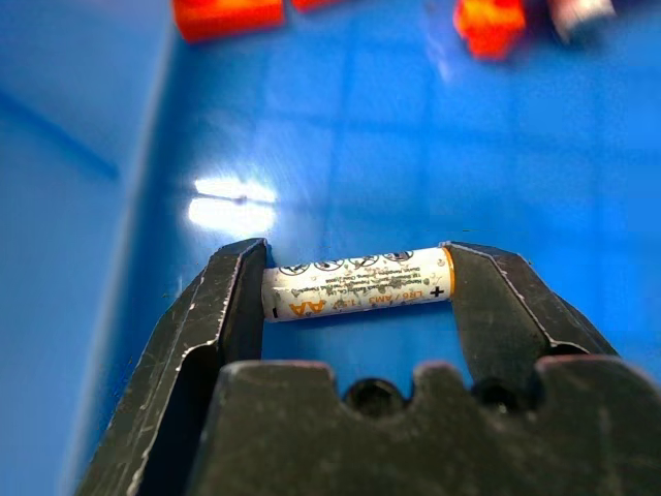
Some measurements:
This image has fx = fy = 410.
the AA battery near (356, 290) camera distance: 10cm.
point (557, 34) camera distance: 12cm.
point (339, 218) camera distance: 11cm.
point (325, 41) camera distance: 12cm.
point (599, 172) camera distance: 11cm.
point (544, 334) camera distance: 6cm.
